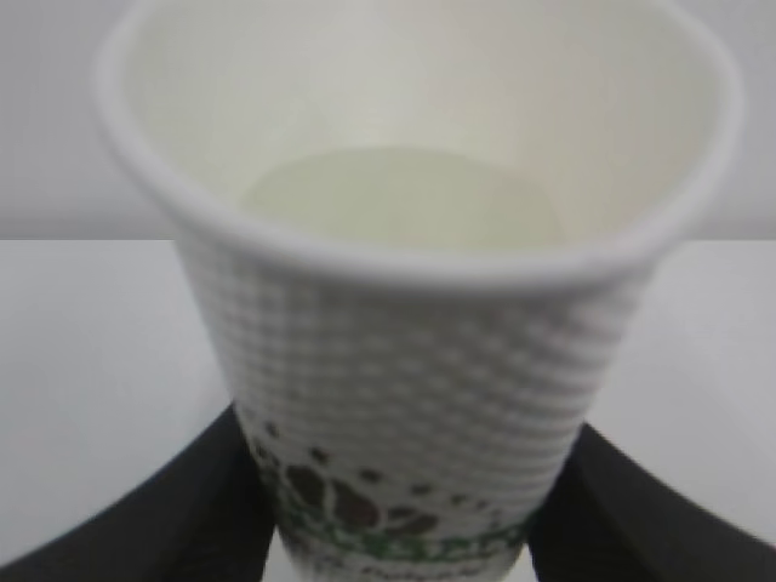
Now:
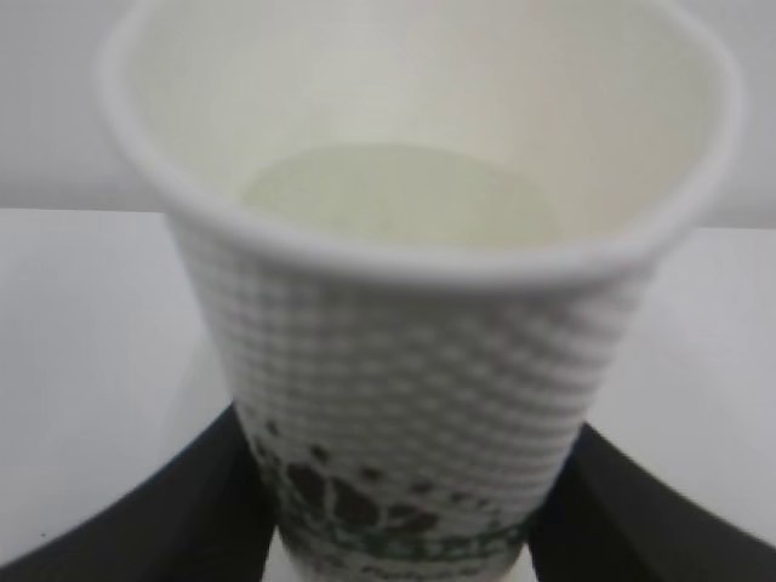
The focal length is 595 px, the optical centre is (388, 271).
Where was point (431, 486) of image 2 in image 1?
moved
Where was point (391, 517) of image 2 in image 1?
moved
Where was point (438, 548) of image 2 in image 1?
moved
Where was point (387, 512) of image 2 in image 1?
moved
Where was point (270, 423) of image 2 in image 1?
on the gripper
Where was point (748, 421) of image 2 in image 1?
[692, 415]
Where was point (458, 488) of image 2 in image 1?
moved
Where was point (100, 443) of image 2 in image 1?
[148, 443]
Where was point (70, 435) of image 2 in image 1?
[124, 438]
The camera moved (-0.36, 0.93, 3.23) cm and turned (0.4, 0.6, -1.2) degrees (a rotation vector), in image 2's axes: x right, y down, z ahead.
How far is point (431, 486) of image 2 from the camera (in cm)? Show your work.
Same point in image 1: it moved, so can't triangulate
Depth ≈ 7.6 cm
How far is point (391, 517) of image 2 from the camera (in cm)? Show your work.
Same point in image 1: it moved, so can't triangulate
Depth ≈ 8.0 cm
